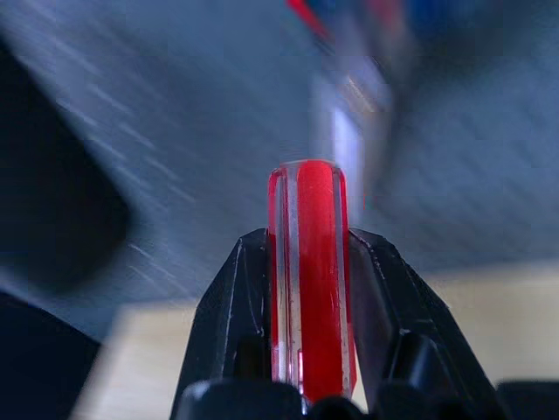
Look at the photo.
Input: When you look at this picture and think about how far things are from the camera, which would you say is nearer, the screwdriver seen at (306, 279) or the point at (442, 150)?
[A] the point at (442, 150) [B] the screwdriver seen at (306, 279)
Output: B
